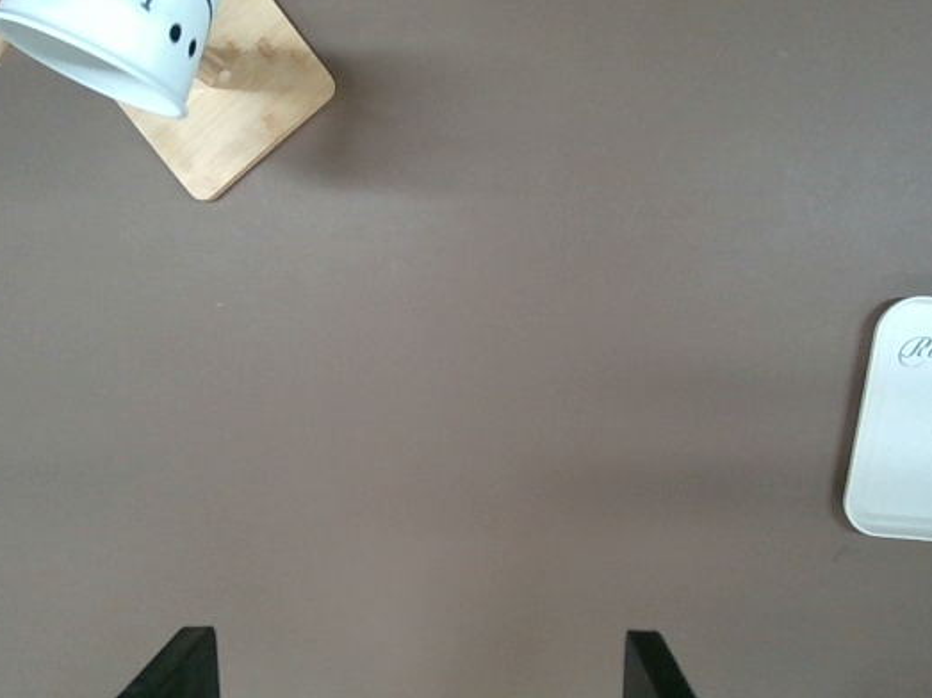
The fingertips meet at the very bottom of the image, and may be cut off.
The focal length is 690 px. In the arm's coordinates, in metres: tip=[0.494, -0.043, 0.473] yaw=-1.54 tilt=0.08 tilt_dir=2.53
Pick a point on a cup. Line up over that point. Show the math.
Cup: pixel (125, 34)
Spot straight below the gripper: (479, 393)
Offset right in the image ≈ -0.154 m
Offset up in the image ≈ 0.215 m
Image right, in the arm's axes = (cos(yaw), sin(yaw)) = (cos(-1.54), sin(-1.54)) = (0.031, -1.000)
Image up, in the arm's axes = (-sin(yaw), cos(yaw)) = (1.000, 0.031)
Move = offset right * image right + offset up * image up = -0.154 * (0.031, -1.000) + 0.215 * (1.000, 0.031) = (0.210, 0.161) m
Goal = tip + move = (0.494, -0.043) + (0.210, 0.161) = (0.704, 0.118) m
Distance to move = sqrt(0.210^2 + 0.161^2) = 0.265 m
Lined up before the move (within 0.02 m)? 0.265 >= 0.02, so no
